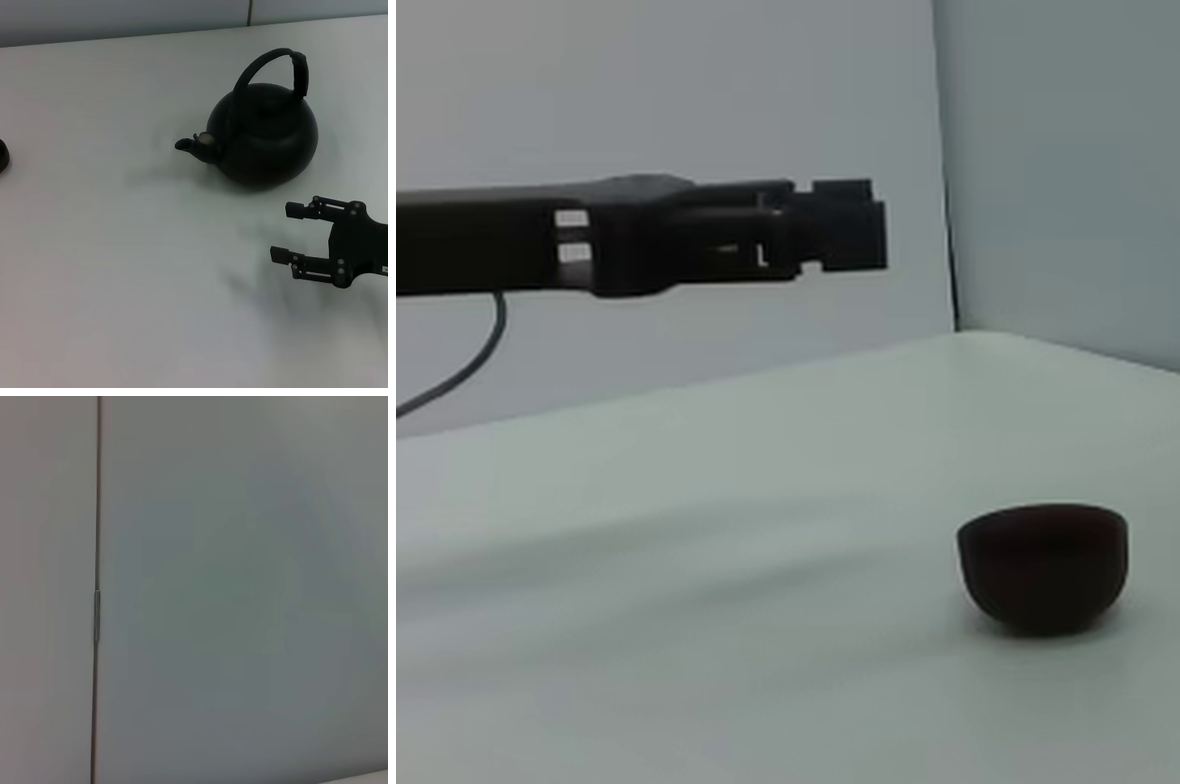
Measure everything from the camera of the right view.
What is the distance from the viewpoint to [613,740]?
0.49 metres

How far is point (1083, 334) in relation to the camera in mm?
903

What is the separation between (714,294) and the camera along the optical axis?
912 mm

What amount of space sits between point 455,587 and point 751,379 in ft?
1.00

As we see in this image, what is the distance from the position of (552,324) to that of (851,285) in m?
0.16

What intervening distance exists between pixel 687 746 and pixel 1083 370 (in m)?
0.43

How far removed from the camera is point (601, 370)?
89.1cm

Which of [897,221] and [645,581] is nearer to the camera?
[645,581]

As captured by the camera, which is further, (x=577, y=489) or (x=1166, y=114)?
(x=1166, y=114)

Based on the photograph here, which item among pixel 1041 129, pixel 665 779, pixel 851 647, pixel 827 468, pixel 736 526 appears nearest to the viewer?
pixel 665 779

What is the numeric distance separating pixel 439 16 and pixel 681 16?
11.4 centimetres

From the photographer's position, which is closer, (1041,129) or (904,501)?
(904,501)

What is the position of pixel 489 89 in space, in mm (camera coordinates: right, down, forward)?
(-132, -134, 843)

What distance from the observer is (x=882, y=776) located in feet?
1.49

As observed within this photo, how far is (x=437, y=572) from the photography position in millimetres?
653

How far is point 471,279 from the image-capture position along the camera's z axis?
1.770 ft

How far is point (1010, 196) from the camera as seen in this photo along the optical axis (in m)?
0.93

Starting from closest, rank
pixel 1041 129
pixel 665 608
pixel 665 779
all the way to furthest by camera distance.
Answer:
pixel 665 779 → pixel 665 608 → pixel 1041 129

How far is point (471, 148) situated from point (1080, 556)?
421 millimetres

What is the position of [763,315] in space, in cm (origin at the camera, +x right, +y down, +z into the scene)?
(-1.2, -3.8, 92.7)

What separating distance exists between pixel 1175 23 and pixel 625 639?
0.40 meters

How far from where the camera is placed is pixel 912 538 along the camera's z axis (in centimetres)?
64.1

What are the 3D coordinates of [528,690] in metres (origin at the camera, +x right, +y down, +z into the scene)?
(-0.073, 0.085, 0.533)
